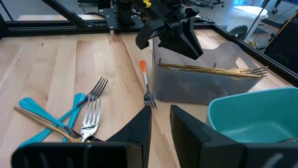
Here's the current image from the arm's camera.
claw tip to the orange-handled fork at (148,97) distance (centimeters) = 19.6
